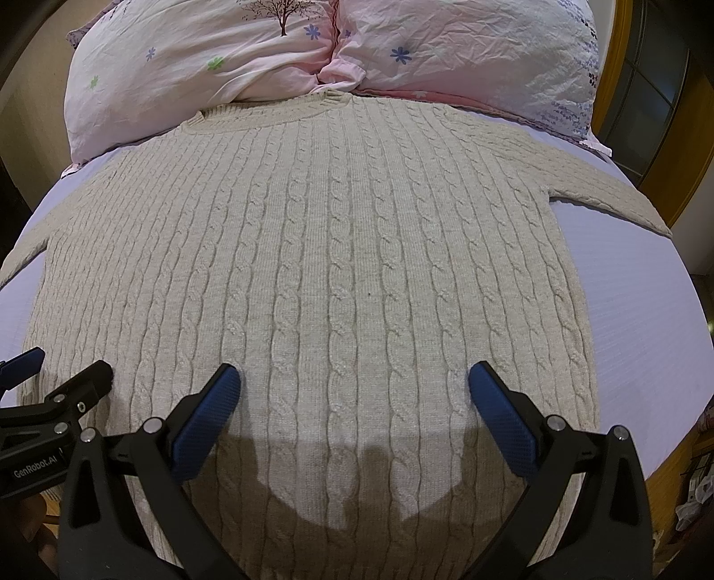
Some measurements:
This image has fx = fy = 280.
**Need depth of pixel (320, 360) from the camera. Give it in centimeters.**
13.1 cm.

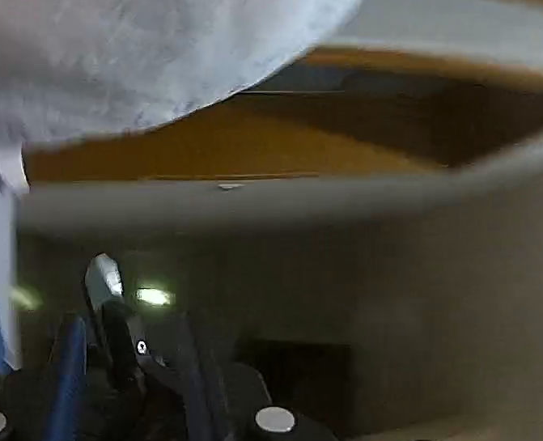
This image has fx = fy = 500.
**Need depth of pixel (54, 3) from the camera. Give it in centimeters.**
20.1 cm.

